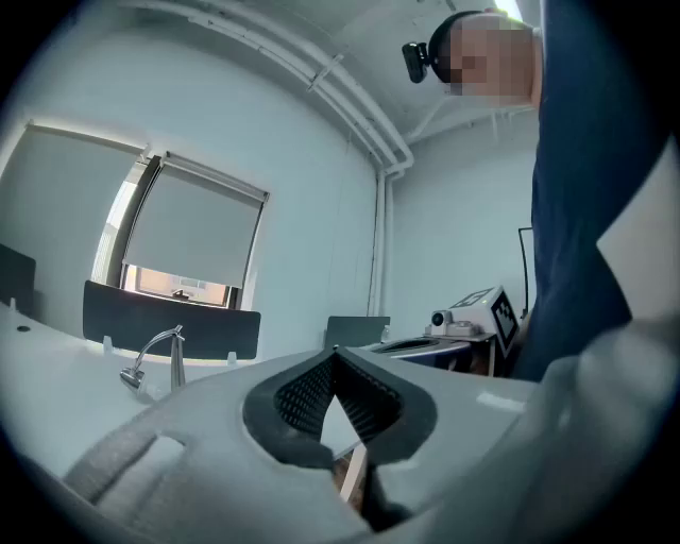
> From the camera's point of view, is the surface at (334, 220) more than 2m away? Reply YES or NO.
NO
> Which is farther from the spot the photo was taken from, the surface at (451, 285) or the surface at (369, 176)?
the surface at (369, 176)
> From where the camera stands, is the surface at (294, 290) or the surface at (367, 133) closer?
the surface at (294, 290)
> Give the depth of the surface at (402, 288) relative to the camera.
1.61m
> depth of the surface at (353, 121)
1.31m
